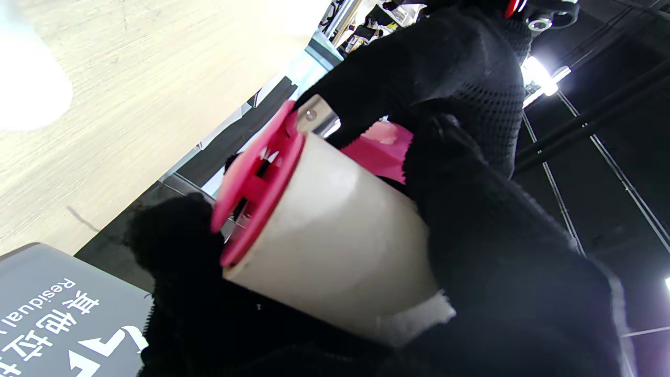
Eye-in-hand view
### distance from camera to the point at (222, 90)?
47.6 centimetres

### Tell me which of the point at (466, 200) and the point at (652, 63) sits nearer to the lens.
the point at (466, 200)

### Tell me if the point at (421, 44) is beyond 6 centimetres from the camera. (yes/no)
yes

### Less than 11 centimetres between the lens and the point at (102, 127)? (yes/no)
no

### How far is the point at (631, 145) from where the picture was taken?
218.5 centimetres

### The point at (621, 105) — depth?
234.9 centimetres

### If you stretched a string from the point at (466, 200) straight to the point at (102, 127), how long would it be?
30.9 centimetres

